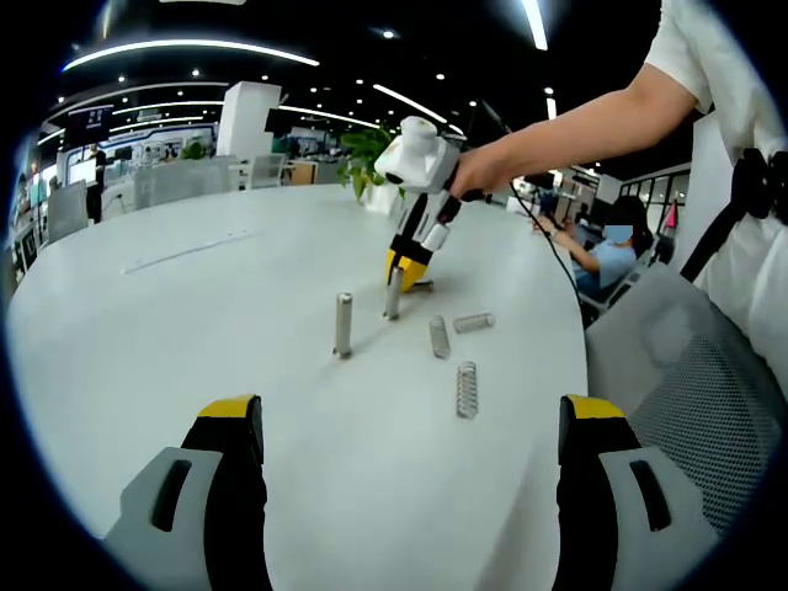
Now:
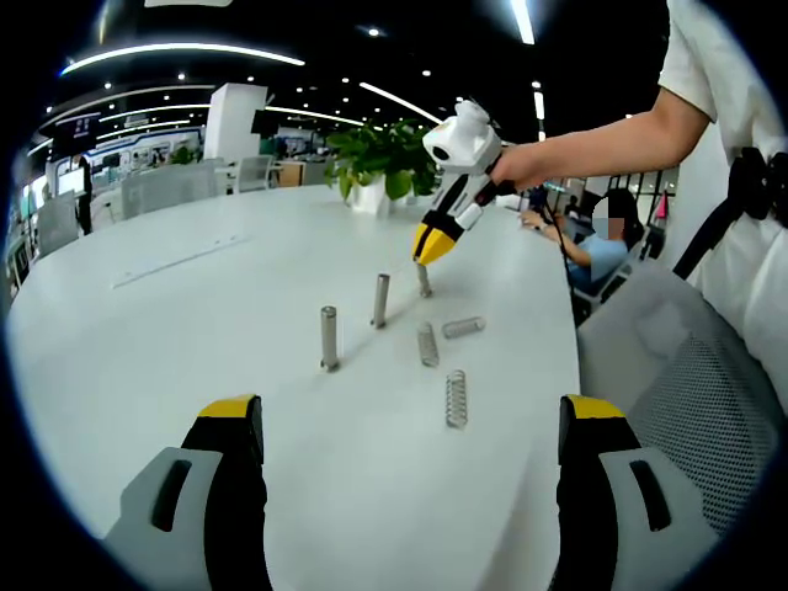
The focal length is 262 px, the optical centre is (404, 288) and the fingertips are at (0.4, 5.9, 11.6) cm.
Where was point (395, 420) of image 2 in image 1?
[406, 409]
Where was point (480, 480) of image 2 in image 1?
[488, 471]
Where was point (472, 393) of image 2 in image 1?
[482, 385]
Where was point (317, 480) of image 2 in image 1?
[323, 471]
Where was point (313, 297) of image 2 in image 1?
[324, 291]
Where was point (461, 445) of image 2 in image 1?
[469, 436]
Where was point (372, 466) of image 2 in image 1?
[380, 455]
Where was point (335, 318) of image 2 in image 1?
[351, 304]
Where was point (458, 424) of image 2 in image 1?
[468, 414]
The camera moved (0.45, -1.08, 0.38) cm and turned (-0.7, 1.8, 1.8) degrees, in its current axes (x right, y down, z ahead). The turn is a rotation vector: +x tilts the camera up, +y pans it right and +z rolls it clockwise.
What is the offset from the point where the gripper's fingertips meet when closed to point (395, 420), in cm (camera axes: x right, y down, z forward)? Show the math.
In image 1: (406, 409)
Lens distortion: too large to triangulate
Depth by eye: about 17.7 cm
Right of the camera: about -0.7 cm
Down from the camera: about 9.9 cm
Offset = (right, down, depth) - fingertips = (-0.7, 9.9, 17.7) - (0.4, 5.9, 11.6) = (-1.1, 4.0, 6.1) cm
Between the fingers? no
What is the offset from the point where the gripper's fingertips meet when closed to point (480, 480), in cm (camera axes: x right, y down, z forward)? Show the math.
In image 1: (488, 471)
Lens distortion: too large to triangulate
Depth by eye: about 13.6 cm
Right of the camera: about 5.1 cm
Down from the camera: about 13.0 cm
Offset = (right, down, depth) - fingertips = (5.1, 13.0, 13.6) - (0.4, 5.9, 11.6) = (4.7, 7.1, 2.0) cm
Between the fingers? no
